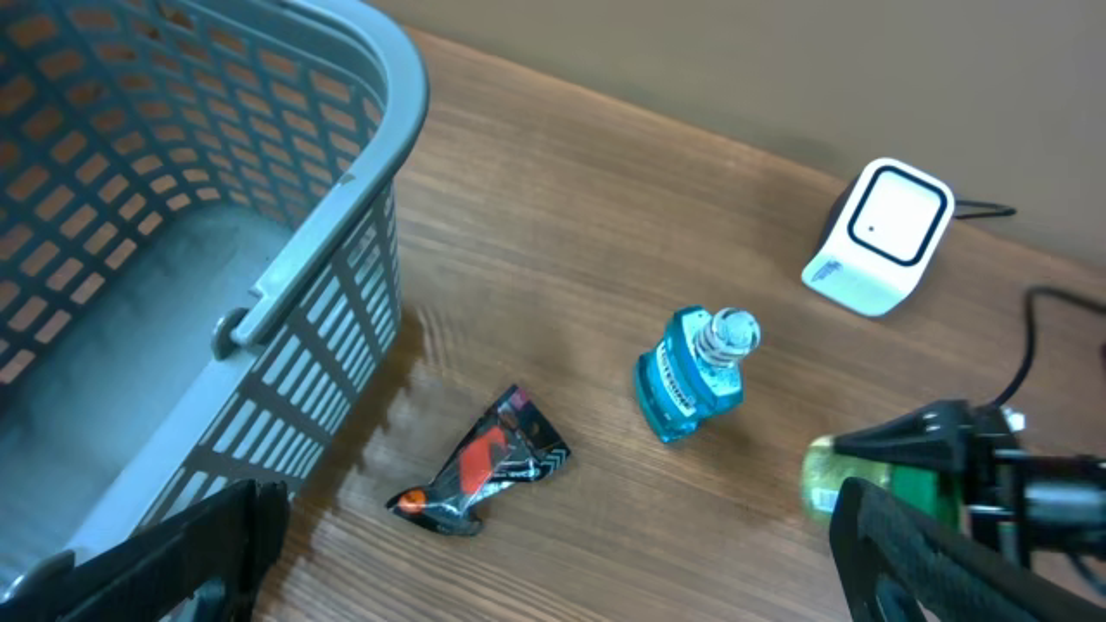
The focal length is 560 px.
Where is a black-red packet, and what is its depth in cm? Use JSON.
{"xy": [512, 450], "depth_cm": 45.7}
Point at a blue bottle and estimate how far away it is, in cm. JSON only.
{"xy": [688, 380], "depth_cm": 38.7}
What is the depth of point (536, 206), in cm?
57.6
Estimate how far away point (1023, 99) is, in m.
0.502
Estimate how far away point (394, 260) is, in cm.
37.3
